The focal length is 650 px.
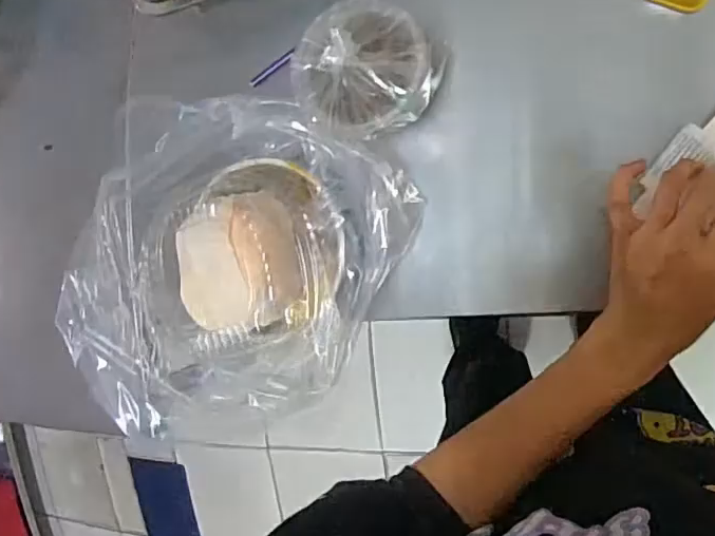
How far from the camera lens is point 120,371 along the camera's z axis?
378 millimetres

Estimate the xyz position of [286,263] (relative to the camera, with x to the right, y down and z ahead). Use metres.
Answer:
(-0.046, -0.003, 0.416)

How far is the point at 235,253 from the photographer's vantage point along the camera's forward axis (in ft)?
1.323

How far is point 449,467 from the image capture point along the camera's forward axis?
0.363 meters

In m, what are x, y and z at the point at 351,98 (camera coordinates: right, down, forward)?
(-0.008, -0.100, 0.386)

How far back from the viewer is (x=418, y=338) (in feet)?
4.420

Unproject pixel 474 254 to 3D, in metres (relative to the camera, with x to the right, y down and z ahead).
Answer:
(0.088, -0.010, 0.484)

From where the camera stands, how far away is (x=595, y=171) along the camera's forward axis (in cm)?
45.3

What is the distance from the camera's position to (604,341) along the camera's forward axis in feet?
1.185

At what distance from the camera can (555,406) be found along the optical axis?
360mm

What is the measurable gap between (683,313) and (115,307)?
0.356m

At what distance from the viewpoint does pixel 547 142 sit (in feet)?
1.515

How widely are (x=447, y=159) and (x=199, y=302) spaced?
0.211m

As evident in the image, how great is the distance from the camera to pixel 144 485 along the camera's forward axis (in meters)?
1.692
